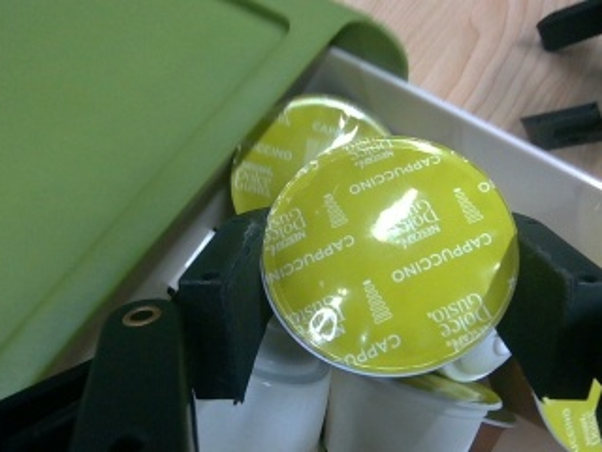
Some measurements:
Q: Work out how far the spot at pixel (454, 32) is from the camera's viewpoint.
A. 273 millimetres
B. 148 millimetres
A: A
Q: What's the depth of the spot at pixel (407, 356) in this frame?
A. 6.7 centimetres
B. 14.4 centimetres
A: A
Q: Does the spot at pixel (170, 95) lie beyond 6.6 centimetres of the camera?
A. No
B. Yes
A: B
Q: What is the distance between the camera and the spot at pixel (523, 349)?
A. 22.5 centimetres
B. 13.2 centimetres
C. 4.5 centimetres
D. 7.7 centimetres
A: D
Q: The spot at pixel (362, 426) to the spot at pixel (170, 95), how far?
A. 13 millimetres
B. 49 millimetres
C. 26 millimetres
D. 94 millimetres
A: D
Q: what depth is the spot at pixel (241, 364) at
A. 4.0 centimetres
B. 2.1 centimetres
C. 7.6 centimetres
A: C
